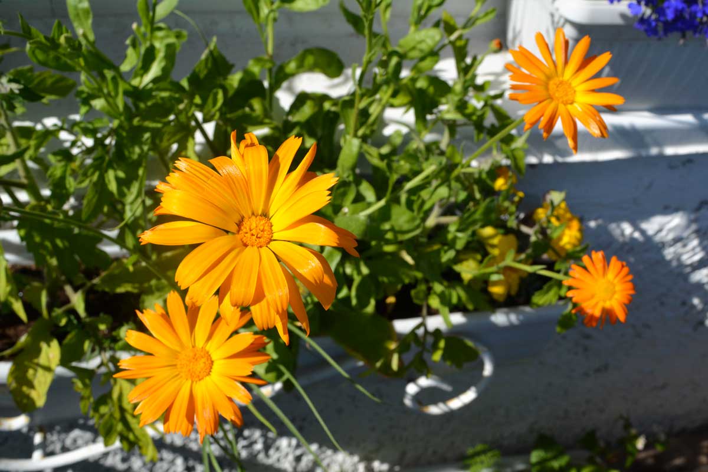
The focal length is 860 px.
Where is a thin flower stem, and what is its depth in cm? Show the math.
Location: (330, 361)
Edges: (288, 323), (379, 403)
Apparent span = √((379 − 288)² + (403 − 323)²) = 121 px
Actual span ≈ 5.7 cm
Distance from the camera = focal length × actual span / apparent span = 860 × 5.7 / 121 = 40.5 cm
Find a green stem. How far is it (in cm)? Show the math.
Location: (363, 70)
Edges: (351, 137), (369, 12)
Apparent span = √((369 − 351)² + (137 − 12)²) = 126 px
Actual span ≈ 6.1 cm
Distance from the camera = focal length × actual span / apparent span = 860 × 6.1 / 126 = 41.6 cm
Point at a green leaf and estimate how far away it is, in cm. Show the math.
Location: (34, 367)
Edges: (22, 410), (46, 320)
Apparent span = √((46 − 22)² + (410 − 320)²) = 93 px
Actual span ≈ 5.2 cm
Distance from the camera = focal length × actual span / apparent span = 860 × 5.2 / 93 = 48.1 cm
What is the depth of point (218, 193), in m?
0.326
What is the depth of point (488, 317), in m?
0.544
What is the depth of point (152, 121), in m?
0.442
